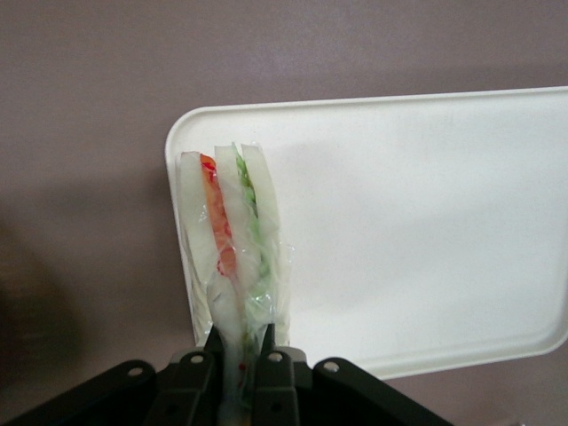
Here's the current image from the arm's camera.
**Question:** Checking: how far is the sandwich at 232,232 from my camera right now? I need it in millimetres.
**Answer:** about 147mm

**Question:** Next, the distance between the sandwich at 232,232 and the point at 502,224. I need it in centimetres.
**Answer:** about 28.3cm

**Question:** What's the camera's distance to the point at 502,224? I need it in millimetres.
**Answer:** about 319mm

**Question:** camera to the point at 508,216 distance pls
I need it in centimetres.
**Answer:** about 31.7cm

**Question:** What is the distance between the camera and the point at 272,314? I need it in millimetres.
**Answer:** about 141mm

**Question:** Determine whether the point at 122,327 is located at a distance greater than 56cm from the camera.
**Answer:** no

